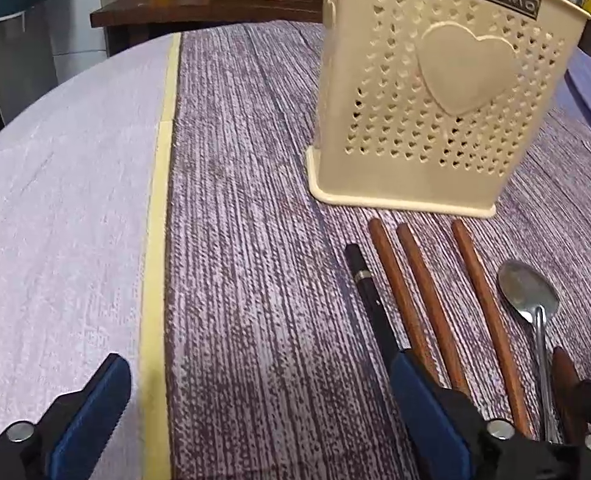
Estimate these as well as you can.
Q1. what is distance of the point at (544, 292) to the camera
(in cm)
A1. Estimated at 18.0 cm.

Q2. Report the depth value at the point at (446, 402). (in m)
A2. About 0.082 m.

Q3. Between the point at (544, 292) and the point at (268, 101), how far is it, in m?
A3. They're about 0.258 m apart.

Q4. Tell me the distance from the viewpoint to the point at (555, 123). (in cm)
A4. The camera is 39.9 cm from the point at (555, 123).

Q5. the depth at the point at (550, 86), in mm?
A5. About 160 mm from the camera.

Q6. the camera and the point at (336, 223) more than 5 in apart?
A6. Yep

